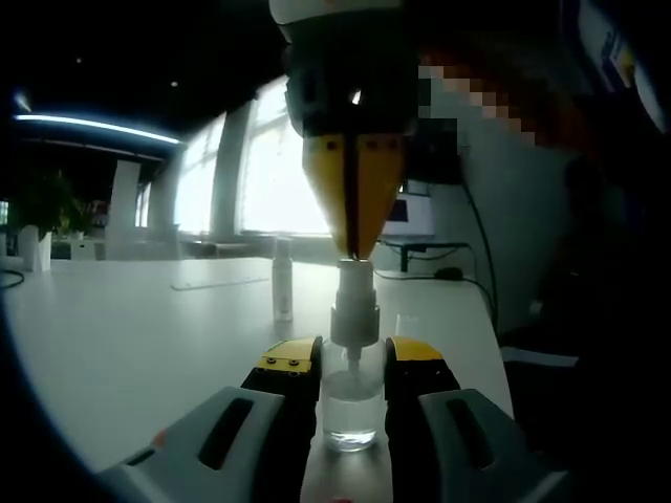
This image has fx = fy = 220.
Estimate the distance that separates pixel x=274, y=189 and pixel x=336, y=341. [m] Reply in plain English.
=> The vector from pixel x=274, y=189 to pixel x=336, y=341 has a length of 2.04 m.
Is pixel x=521, y=145 less than 0.4 m out from the lens?
=> no
How far is pixel x=258, y=117 from where the picture was taken? [m] Reply in plain English.
=> Relative to the camera, pixel x=258, y=117 sits at a depth of 2.18 m.
Which is farther out, pixel x=336, y=341 or pixel x=273, y=150? Reply in plain English.
=> Of pixel x=336, y=341 and pixel x=273, y=150, the more remote from the camera is pixel x=273, y=150.
Estimate the distance from the camera to pixel x=278, y=93. [m] Reply in plain English.
=> Pixel x=278, y=93 has a depth from the camera of 2.05 m.
does pixel x=240, y=140 exceed 4.4 m in distance from the camera
=> no
From this vantage point, how far off is pixel x=274, y=189? [m] Reply in plain English.
=> The depth of pixel x=274, y=189 is 1.96 m.
